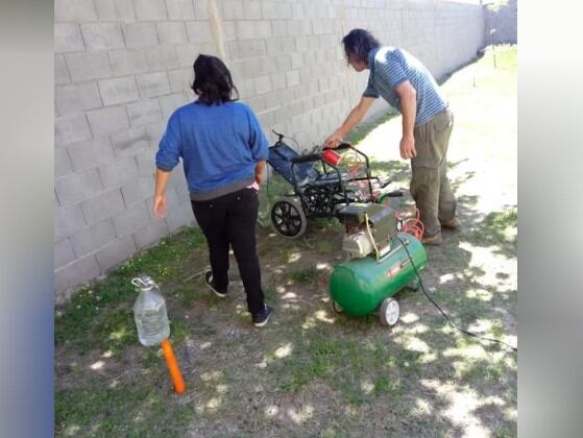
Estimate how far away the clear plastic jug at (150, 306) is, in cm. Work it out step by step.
Edge pixels: (142, 275), (157, 345)
True span ≈ 39.4 cm
Span in the image = √((157 − 142)² + (345 − 275)²) = 72 px
Focal length ≈ 460 px
Depth = focal length × true span / span in the image = 460 × 39.4 / 72 = 251.7 cm
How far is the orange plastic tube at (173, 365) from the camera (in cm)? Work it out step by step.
Edge pixels: (164, 339), (182, 393)
True span ≈ 31.9 cm
Span in the image = √((182 − 164)² + (393 − 339)²) = 57 px
Depth = focal length × true span / span in the image = 460 × 31.9 / 57 = 257.4 cm
